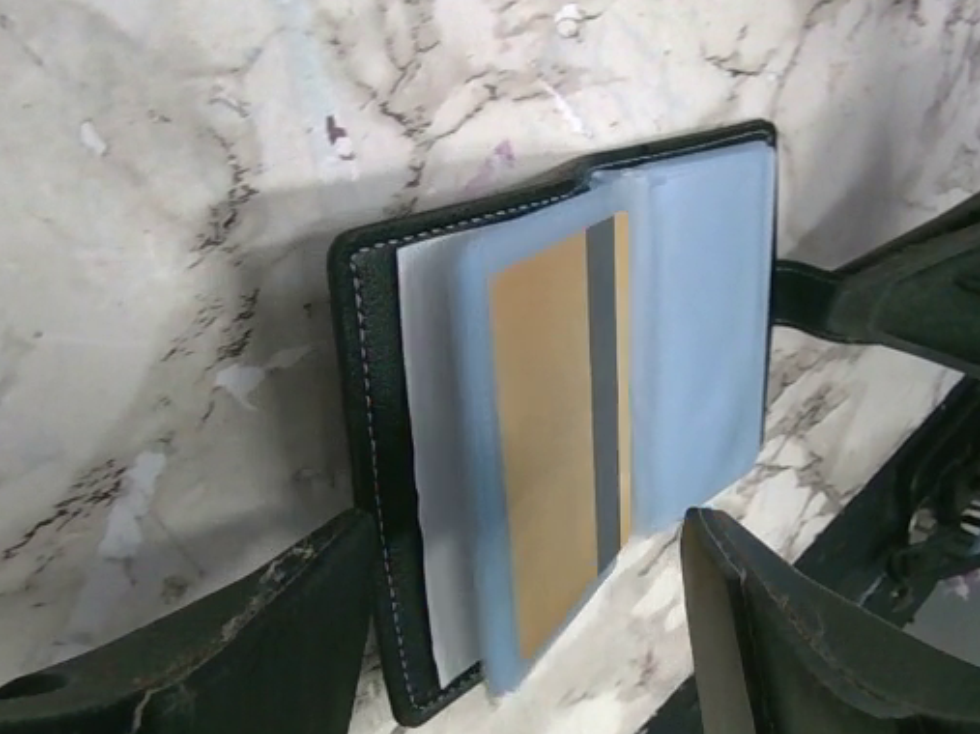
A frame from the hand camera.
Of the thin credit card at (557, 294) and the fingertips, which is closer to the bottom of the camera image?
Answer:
The fingertips are closer to the bottom edge than the thin credit card at (557, 294).
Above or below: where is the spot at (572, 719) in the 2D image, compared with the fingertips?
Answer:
In the 2D image, the spot at (572, 719) is below the fingertips.
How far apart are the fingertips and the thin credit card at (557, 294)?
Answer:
The thin credit card is 4.5cm away.
